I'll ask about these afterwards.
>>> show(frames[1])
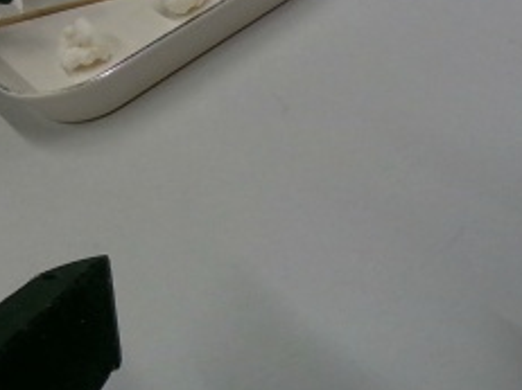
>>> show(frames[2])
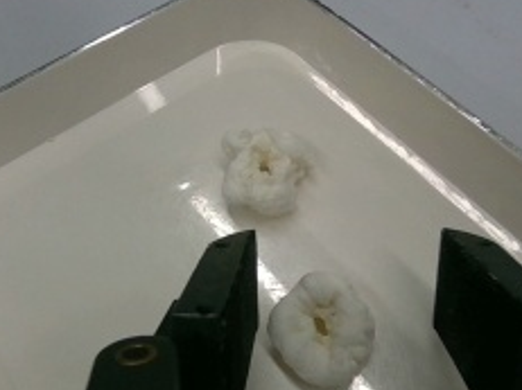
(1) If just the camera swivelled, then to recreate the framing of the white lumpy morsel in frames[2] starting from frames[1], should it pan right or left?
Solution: left
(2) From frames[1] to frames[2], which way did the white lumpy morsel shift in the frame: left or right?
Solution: right
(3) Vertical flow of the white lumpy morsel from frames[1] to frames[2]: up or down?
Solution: down
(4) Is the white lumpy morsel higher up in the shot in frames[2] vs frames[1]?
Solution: no
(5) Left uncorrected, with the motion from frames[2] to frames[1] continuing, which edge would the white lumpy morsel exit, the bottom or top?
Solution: top
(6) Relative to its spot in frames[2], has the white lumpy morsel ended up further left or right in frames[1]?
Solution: left
